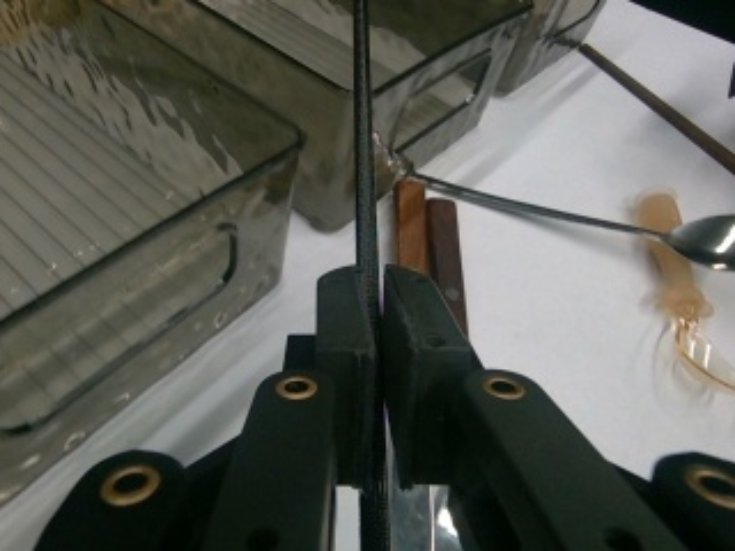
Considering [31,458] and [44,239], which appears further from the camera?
[44,239]

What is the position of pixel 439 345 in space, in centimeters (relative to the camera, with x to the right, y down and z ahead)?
(1.1, 1.1, 8.1)

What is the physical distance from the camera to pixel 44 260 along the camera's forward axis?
0.198 m

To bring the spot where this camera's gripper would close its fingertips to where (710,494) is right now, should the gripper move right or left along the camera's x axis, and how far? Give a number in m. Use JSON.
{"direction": "right", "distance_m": 0.038}

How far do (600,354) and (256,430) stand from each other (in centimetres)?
20.8

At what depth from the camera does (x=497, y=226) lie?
0.271 metres

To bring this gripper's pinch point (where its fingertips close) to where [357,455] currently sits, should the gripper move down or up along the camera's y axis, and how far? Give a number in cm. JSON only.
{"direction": "down", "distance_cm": 2.2}

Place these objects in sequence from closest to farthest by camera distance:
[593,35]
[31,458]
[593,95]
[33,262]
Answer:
[31,458], [33,262], [593,95], [593,35]

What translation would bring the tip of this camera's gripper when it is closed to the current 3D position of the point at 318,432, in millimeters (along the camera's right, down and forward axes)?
(-6, 12, -51)

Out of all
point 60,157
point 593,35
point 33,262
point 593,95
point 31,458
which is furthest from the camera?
point 593,35

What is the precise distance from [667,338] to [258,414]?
0.239 metres

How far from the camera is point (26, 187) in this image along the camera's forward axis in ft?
0.721

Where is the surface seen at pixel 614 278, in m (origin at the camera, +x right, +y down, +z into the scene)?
(0.125, 0.002, 0.265)

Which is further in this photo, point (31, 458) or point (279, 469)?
point (31, 458)

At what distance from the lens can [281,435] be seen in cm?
6.2

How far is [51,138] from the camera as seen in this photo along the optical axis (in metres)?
0.240

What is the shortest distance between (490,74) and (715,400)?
19.4 centimetres

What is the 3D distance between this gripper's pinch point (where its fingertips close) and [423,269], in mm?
117

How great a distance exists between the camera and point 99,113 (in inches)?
9.61

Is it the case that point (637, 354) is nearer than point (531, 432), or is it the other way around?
point (531, 432)

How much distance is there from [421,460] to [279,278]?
0.143 meters

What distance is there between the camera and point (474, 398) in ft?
0.234

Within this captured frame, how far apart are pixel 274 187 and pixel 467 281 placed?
11.6 centimetres

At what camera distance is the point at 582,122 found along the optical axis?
35.5 cm

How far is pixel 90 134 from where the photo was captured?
248 millimetres

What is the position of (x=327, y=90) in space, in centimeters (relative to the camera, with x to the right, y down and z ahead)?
(-1.5, -6.8, 18.4)

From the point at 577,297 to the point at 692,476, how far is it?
202 mm
